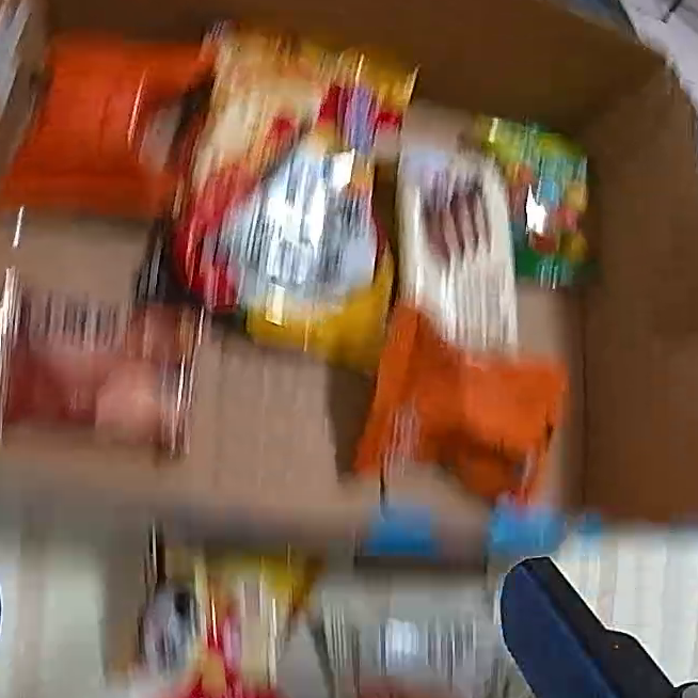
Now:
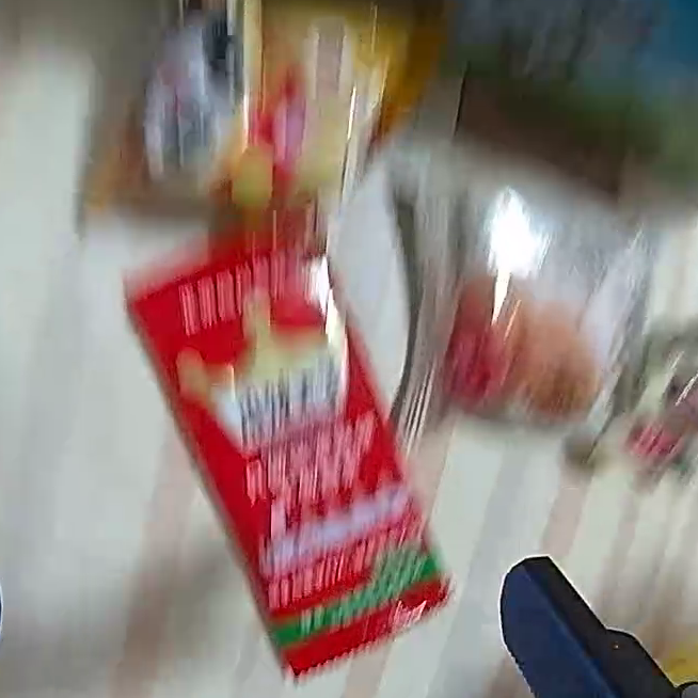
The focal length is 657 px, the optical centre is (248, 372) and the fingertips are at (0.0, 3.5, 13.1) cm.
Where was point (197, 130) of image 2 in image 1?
[176, 654]
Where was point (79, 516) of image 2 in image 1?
out of view
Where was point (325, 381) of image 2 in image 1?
out of view
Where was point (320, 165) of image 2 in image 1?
[254, 664]
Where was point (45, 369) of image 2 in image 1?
out of view
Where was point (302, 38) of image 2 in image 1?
[234, 584]
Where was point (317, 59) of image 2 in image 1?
[244, 598]
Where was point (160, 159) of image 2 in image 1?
[156, 668]
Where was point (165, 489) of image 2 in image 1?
out of view
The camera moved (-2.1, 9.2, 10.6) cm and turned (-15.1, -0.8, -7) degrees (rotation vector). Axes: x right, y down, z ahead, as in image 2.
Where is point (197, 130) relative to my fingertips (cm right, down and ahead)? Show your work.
Same point in image 1: (176, 654)
Lens distortion: too large to triangulate
Estimated depth ≈ 13.8 cm
Right of the camera ≈ -1.1 cm
Down from the camera ≈ -5.4 cm
Offset = (right, down, depth) - fingertips = (-1.1, -5.4, 13.8) - (0.0, 3.5, 13.1) = (-1.1, -8.9, 0.7) cm
Would the fingertips close on that exact spot? no
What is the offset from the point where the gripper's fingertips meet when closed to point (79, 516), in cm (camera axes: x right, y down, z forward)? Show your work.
Same point in image 1: out of view, so can't triangulate
Estimated depth ≈ 17.3 cm
Right of the camera ≈ -4.6 cm
Down from the camera ≈ 3.9 cm
Offset = (right, down, depth) - fingertips = (-4.6, 3.9, 17.3) - (0.0, 3.5, 13.1) = (-4.6, 0.4, 4.2) cm
Would the fingertips close on that exact spot? no
